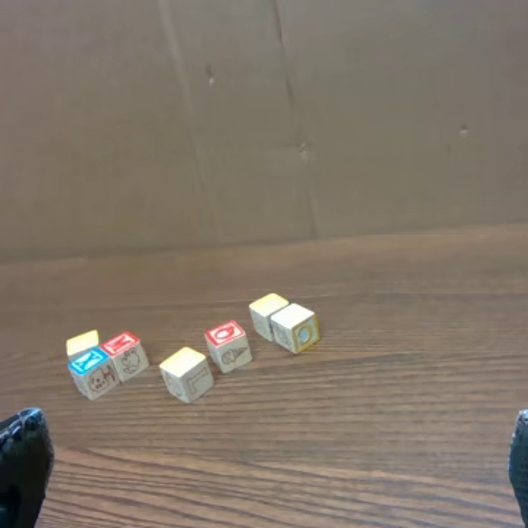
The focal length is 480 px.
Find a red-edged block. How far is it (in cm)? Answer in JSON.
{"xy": [123, 349], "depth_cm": 43.7}
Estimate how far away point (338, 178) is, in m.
0.610
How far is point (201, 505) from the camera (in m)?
0.305
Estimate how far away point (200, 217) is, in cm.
69.5
